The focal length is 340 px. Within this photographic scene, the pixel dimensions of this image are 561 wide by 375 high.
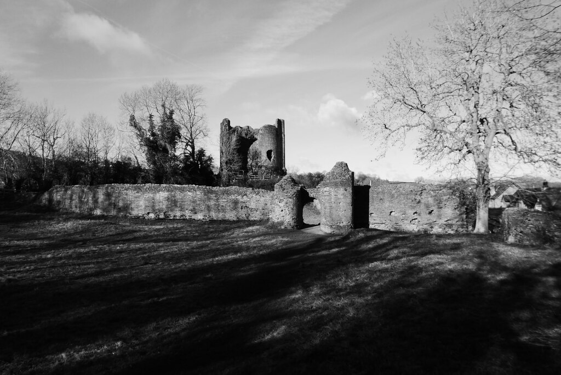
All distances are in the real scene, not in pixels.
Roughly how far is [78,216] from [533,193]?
23619 millimetres

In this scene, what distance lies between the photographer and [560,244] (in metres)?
11.3

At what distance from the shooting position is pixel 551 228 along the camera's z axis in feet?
38.3

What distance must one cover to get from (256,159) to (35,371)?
119 feet

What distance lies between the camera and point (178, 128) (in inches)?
1200

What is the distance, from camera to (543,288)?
280 inches

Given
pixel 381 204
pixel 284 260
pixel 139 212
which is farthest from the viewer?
pixel 139 212

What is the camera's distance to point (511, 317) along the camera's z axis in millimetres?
5641

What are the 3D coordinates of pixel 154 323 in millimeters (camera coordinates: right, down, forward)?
(-2315, 2486, 6219)

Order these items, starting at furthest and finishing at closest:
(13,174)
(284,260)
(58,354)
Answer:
(13,174) > (284,260) > (58,354)

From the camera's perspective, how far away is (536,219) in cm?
1207

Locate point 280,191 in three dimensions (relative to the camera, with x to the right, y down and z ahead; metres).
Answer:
(0.01, 0.19, 17.73)

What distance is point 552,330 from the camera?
5.08 m

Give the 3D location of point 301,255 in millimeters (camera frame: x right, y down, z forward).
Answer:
(727, 2331, 11688)

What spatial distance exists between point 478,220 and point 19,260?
1769 centimetres

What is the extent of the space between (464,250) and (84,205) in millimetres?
22247

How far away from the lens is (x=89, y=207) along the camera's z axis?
22344 millimetres

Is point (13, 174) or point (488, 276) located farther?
point (13, 174)

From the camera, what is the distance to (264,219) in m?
20.5

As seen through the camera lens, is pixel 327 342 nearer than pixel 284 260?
Yes

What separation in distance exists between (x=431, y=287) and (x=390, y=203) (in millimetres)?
10121

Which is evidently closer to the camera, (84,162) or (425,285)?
(425,285)

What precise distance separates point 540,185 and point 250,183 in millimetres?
21793
